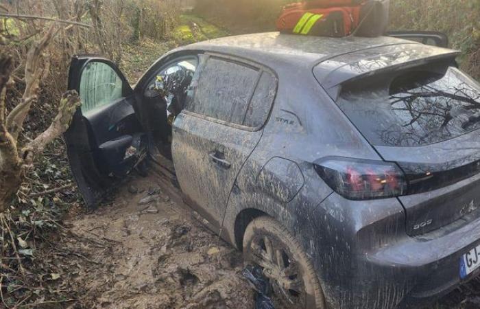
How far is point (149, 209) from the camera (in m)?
3.79
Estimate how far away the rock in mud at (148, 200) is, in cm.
393.6
